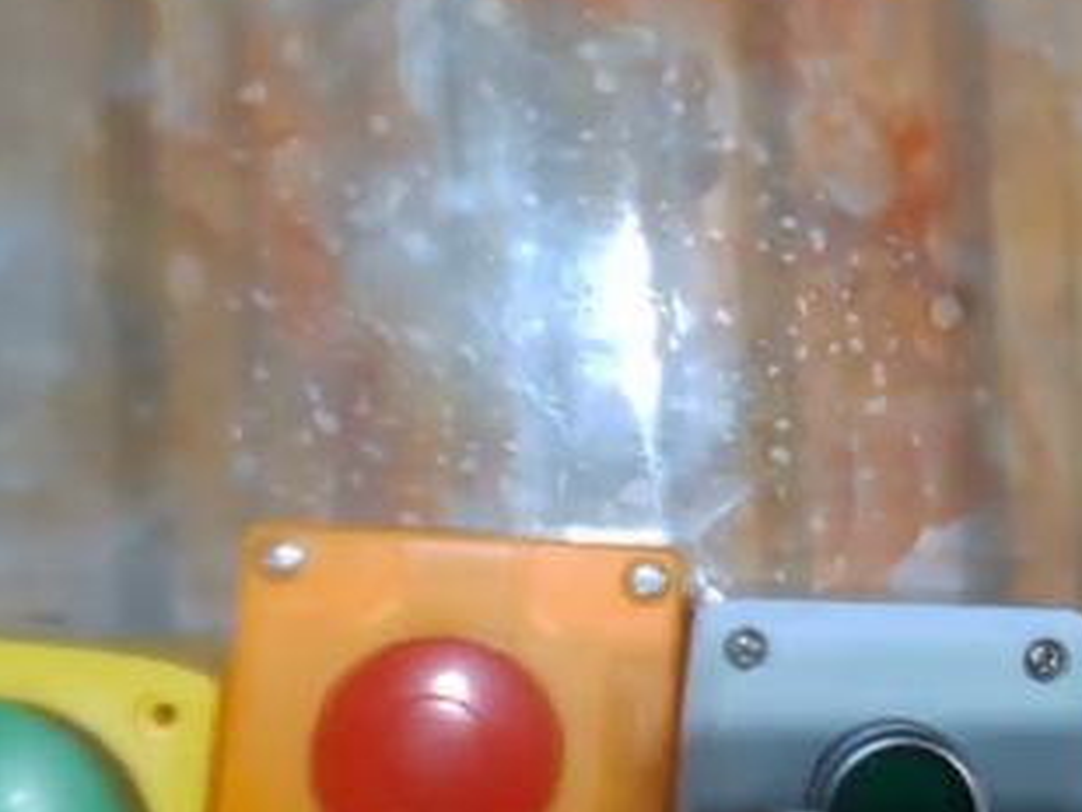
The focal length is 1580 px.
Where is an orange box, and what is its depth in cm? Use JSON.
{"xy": [449, 708], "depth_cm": 26.0}
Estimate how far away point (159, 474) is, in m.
0.34
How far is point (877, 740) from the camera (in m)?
0.27
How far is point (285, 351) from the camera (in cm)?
34.4
